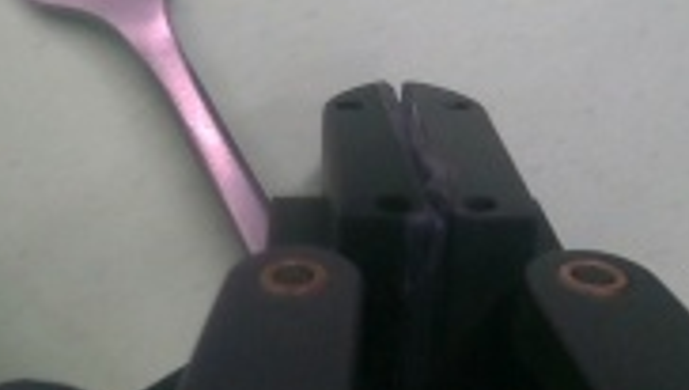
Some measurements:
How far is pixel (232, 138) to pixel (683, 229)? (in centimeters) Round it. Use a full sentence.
The direct distance between pixel (232, 138) and pixel (683, 229) works out to 7 centimeters.

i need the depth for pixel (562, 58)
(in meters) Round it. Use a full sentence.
The camera sees pixel (562, 58) at a depth of 0.12 meters.

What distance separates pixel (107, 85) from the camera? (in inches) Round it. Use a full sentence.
Measured from the camera, pixel (107, 85) is 4 inches away.

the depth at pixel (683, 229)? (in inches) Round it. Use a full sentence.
Relative to the camera, pixel (683, 229) sits at a depth of 5 inches.

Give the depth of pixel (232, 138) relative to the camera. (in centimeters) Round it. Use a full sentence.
In this image, the depth of pixel (232, 138) is roughly 11 centimeters.

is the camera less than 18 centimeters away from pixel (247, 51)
Yes

